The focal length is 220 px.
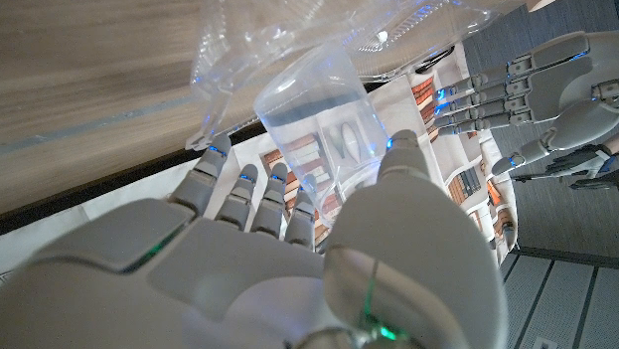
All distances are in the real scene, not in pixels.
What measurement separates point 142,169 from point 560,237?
251.3cm

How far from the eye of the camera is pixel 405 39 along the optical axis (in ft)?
1.31

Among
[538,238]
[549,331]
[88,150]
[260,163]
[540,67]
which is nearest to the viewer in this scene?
[88,150]

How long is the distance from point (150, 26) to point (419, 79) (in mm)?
816

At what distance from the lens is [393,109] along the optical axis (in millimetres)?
692

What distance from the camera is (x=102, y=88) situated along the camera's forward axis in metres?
0.16

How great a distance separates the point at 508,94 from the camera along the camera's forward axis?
0.33 m

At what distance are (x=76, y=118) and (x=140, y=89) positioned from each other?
0.06 meters

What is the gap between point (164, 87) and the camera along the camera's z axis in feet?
0.64

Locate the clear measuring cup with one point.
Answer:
(324, 124)

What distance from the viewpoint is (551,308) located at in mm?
1405

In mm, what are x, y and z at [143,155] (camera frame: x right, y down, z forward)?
(-269, -28, 352)

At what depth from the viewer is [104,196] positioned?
0.35 metres

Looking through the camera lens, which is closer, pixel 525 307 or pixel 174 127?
pixel 174 127

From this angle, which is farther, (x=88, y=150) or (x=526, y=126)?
(x=526, y=126)

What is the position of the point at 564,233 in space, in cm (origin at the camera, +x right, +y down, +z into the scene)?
(182.9, 39.1, 161.5)

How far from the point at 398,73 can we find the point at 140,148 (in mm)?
682

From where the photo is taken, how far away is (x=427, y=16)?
0.34 metres
